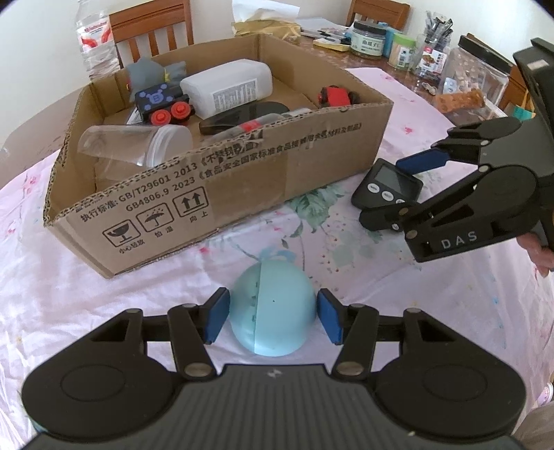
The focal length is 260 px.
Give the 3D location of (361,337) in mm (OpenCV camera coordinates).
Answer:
(28, 34, 75)

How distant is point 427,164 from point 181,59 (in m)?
0.31

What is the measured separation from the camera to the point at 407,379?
51 mm

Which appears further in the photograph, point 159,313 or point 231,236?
point 231,236

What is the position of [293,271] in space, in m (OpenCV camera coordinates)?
(0.011, 0.022, 0.149)

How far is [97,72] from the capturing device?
0.29m

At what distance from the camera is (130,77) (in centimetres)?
22.5

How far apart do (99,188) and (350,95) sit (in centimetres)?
23.8

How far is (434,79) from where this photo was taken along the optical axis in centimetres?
38.2

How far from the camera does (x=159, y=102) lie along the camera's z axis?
20.7 centimetres

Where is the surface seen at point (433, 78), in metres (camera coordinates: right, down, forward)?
(0.324, -0.315, 0.380)

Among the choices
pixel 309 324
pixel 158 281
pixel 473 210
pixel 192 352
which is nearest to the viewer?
pixel 192 352

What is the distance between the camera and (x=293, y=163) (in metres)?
0.17

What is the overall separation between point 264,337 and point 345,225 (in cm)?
10.9

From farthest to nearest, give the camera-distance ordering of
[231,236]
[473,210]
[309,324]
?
[231,236], [309,324], [473,210]

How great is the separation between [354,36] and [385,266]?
49.3cm

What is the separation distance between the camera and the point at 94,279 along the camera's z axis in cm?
16.3

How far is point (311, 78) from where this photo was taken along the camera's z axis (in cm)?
24.3

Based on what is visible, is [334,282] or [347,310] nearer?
[347,310]

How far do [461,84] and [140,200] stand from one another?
0.45 m

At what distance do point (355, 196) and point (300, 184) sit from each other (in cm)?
4.8

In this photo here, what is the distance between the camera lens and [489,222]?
0.09 m

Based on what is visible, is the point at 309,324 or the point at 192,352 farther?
the point at 309,324
